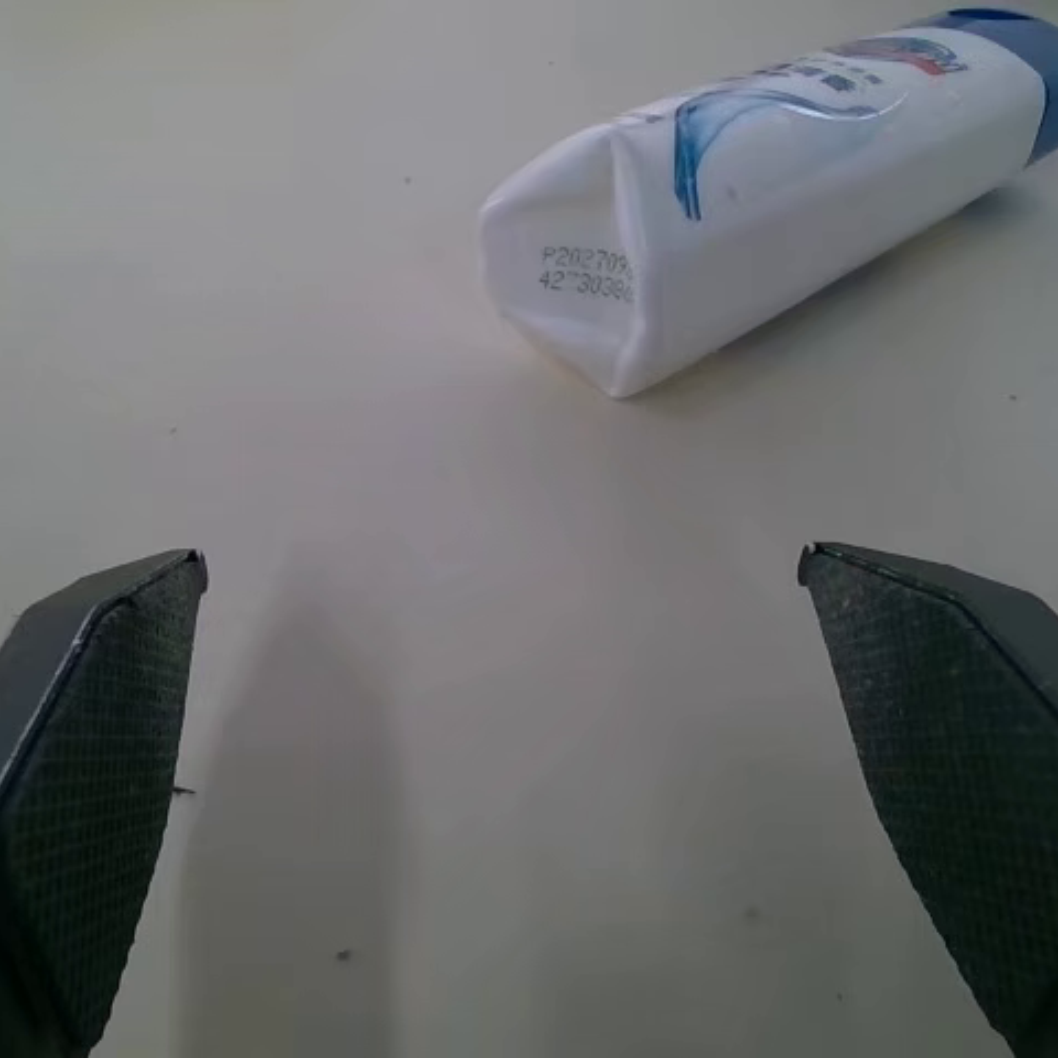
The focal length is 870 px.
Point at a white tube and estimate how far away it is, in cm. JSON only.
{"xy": [765, 197], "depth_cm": 13.8}
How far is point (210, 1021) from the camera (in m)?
0.086
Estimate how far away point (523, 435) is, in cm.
14.4
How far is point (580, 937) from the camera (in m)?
0.090
